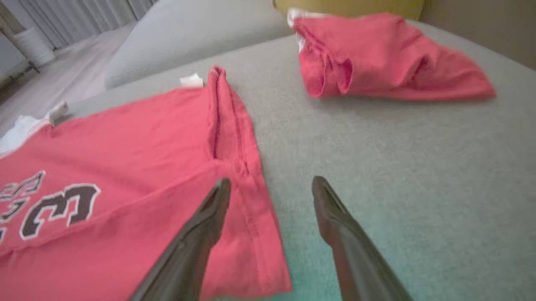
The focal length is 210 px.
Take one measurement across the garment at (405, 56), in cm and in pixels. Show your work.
Physical size ≈ 16.4 cm
Edge pixels: (299, 53), (469, 58)
Size in the image = sqrt((469 - 299)^2 + (58 - 53)^2) = 170 px
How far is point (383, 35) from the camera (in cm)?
20.2
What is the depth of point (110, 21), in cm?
280.3
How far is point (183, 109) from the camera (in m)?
0.231
